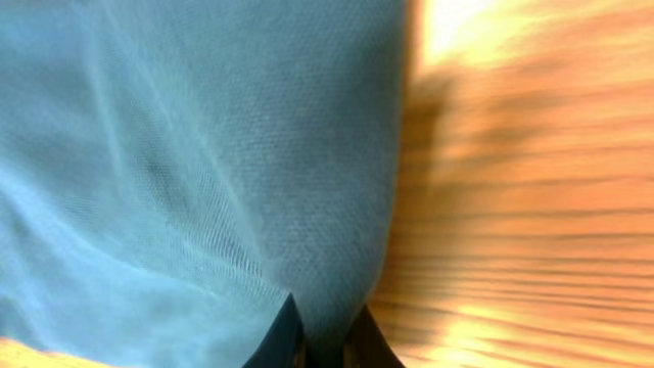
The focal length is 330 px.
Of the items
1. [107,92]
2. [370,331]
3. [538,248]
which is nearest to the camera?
[370,331]

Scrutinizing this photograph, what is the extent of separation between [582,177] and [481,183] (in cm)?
3.3

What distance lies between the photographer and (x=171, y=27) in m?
0.141

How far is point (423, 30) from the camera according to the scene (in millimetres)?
122

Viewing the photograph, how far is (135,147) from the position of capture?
0.522 ft

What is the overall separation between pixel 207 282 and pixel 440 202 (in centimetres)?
11.7

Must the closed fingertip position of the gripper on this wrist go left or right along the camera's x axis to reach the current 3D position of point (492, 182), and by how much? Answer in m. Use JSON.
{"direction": "right", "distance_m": 0.065}

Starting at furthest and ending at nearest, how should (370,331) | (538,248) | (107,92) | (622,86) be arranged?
(107,92)
(538,248)
(622,86)
(370,331)

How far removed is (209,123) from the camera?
0.142 meters

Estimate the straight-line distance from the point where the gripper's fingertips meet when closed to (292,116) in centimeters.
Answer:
7.3

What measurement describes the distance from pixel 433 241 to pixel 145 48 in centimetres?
15.2

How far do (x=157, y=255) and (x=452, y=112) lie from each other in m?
0.155

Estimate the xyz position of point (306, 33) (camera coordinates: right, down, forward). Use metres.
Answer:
(-0.007, -0.057, 0.126)

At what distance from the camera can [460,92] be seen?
0.405 feet

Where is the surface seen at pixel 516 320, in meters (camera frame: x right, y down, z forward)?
(0.081, 0.058, 0.139)

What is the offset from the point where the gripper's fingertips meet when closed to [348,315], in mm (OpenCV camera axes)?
(6, -6, -22)

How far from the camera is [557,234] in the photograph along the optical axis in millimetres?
125

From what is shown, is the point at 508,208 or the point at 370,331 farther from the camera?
the point at 508,208

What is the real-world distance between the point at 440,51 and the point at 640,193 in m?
0.085

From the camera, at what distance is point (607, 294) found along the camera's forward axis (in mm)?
125

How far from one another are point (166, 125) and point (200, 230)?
0.051 metres

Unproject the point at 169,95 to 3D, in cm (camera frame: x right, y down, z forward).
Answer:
(-6.9, -3.9, 14.6)

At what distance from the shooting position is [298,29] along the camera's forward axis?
0.126 m

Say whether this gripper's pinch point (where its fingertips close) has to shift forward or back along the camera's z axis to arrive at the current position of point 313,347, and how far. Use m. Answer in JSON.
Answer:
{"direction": "back", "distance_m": 0.019}

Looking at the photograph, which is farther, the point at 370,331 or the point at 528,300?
the point at 528,300

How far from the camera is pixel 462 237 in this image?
13.7cm
